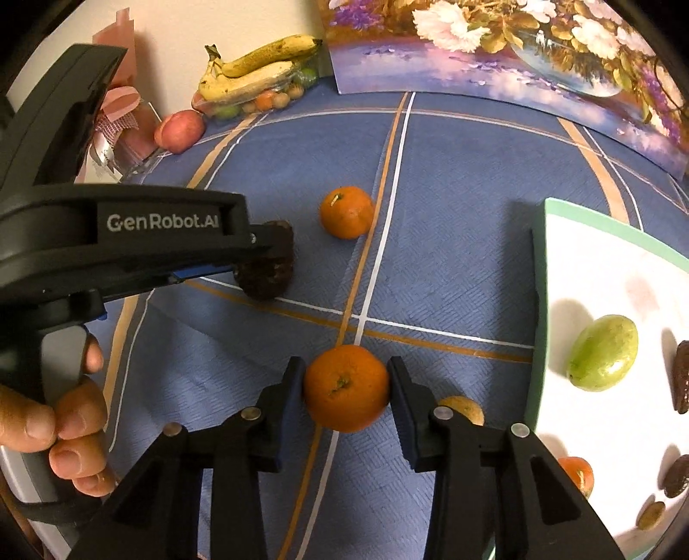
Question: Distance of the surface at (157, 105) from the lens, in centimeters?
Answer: roughly 38.1 cm

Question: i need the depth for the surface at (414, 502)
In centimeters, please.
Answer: roughly 10.0 cm

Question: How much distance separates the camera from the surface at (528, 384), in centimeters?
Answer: roughly 11.0 cm

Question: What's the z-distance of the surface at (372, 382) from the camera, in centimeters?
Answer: roughly 10.1 cm

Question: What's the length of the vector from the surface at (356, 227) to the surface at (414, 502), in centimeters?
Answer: roughly 16.0 cm

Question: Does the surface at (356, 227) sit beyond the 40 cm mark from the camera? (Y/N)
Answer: N

